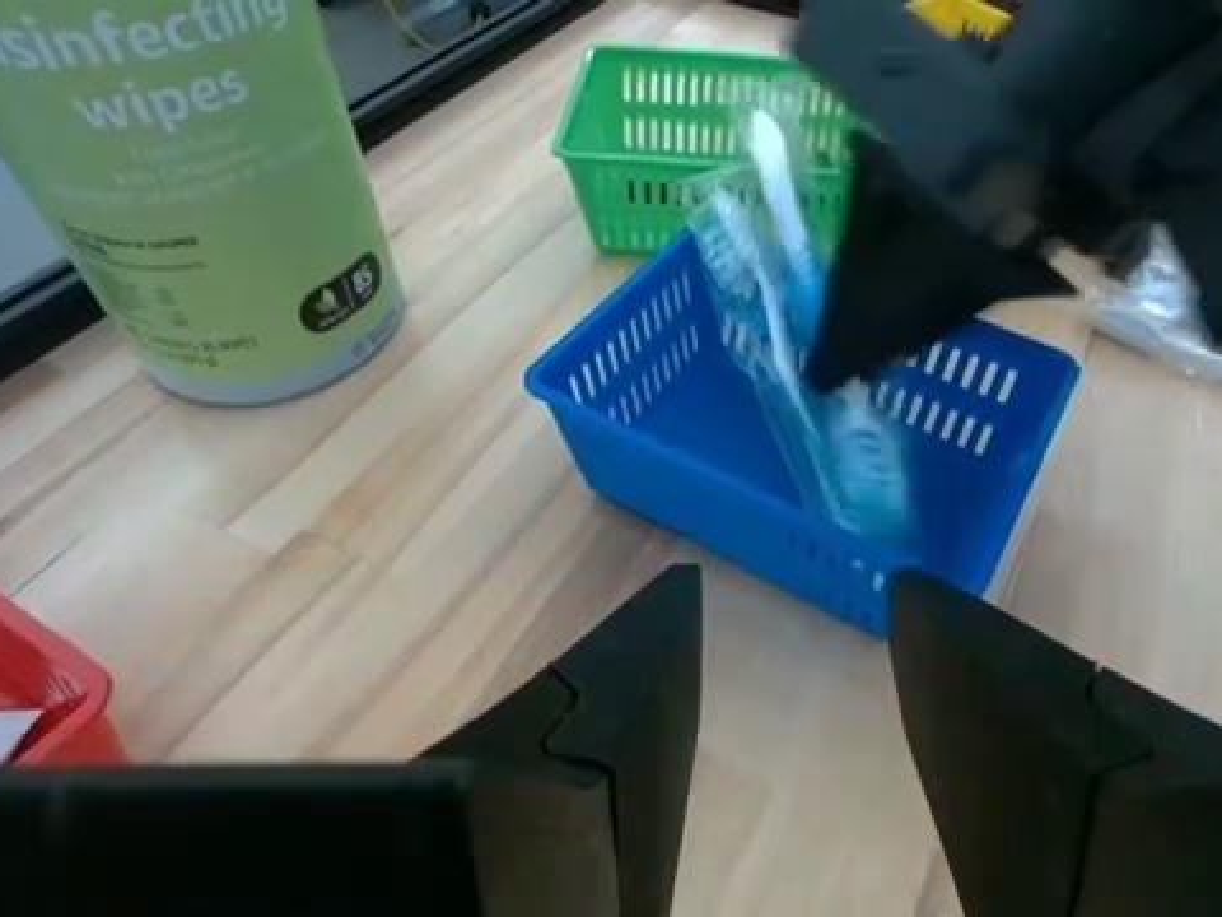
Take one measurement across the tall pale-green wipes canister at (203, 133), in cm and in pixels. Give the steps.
True span ~ 10.4 cm
Edges: (57, 233), (325, 51)
Span in pixels = sqrt((325 - 57)**2 + (233 - 51)**2) = 324 px
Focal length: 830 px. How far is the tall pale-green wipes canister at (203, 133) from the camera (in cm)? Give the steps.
Distance from the camera = focal length * true span / span in pixels = 830 * 10.4 / 324 = 26.6 cm
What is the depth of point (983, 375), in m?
0.296
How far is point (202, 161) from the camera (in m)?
0.250
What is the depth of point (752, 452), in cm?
31.8
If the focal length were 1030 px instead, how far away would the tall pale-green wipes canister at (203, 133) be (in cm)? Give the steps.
Distance from the camera = focal length * true span / span in pixels = 1030 * 10.4 / 324 = 33.1 cm
